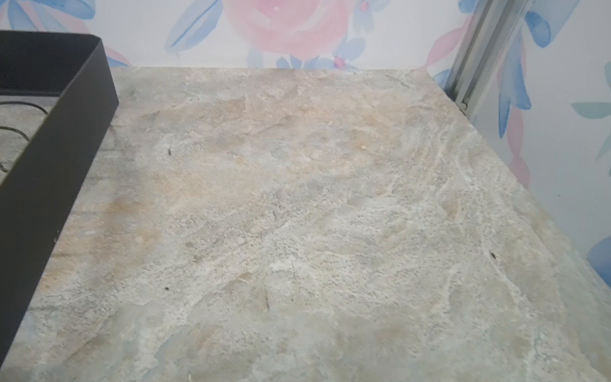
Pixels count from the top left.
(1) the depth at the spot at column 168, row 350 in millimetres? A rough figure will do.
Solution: 170 mm.
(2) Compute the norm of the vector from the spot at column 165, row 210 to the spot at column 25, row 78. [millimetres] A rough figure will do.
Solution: 164 mm.
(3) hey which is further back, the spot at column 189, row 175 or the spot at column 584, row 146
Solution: The spot at column 584, row 146.
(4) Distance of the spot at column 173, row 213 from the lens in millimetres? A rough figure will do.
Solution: 239 mm.
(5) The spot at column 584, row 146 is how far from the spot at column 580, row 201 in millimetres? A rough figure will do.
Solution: 47 mm.
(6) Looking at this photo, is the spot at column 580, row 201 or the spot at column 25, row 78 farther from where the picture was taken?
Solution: The spot at column 580, row 201.
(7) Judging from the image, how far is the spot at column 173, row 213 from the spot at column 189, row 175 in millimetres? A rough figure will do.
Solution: 41 mm.
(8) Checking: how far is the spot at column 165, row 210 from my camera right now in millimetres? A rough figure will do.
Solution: 240 mm.
